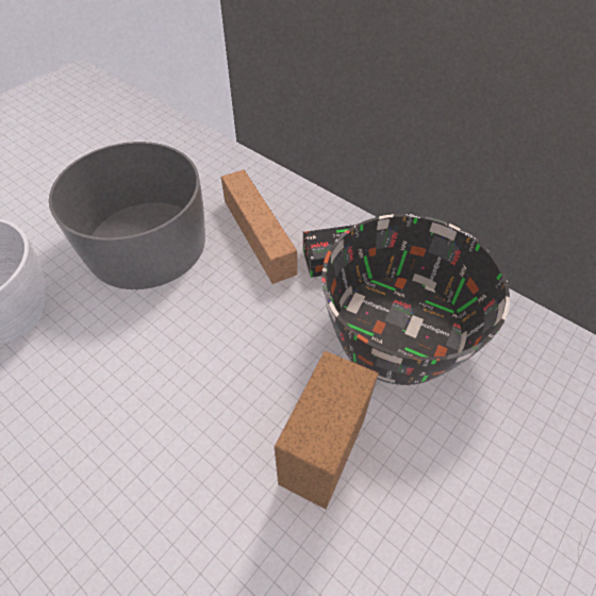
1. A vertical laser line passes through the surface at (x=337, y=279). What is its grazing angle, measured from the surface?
about 14 degrees
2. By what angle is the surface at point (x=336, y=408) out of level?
about 0 degrees
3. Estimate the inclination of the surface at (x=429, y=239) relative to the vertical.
about 11 degrees
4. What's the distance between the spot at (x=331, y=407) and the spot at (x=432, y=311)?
about 16.5 cm
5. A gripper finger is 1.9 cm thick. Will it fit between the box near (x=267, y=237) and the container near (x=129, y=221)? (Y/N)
Y
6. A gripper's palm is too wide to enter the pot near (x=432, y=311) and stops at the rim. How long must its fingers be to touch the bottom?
about 6.1 cm
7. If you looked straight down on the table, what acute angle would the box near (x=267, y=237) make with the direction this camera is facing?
about 26 degrees
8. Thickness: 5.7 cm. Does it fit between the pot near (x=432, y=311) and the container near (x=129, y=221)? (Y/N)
Y
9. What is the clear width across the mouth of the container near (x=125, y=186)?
about 11.9 cm
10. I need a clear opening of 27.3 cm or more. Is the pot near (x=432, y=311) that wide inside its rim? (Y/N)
N
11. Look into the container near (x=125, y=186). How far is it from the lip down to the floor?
about 6.8 cm
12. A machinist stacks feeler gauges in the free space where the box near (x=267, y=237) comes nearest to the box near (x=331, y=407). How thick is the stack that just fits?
about 11.9 cm
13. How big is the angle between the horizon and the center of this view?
about 54 degrees
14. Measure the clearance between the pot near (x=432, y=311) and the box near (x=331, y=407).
about 2.0 cm
